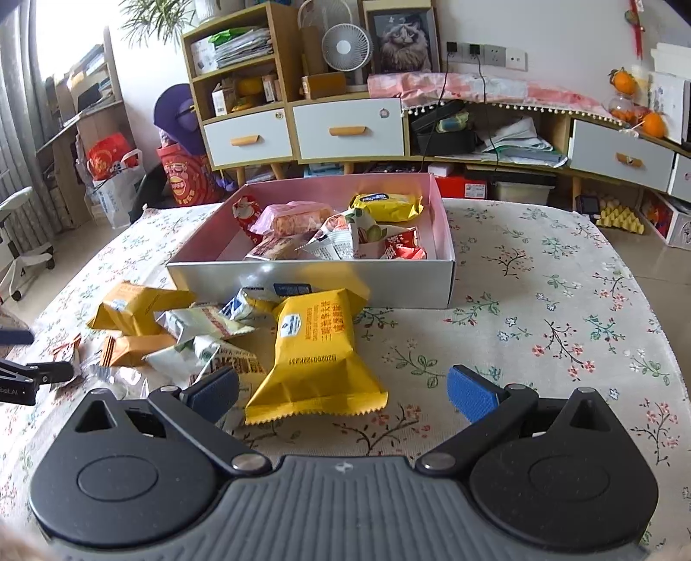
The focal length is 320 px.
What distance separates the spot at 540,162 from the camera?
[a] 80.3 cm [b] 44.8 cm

a

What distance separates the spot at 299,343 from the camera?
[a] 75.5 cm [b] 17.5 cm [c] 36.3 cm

b

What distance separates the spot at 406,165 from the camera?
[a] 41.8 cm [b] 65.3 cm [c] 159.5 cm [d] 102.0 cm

d

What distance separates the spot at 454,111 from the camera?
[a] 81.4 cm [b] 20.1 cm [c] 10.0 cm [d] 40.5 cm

a

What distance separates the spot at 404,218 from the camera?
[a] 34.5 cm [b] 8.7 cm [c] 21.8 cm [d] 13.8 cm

a

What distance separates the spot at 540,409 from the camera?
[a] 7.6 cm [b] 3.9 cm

a

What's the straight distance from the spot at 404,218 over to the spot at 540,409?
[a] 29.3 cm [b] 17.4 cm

a

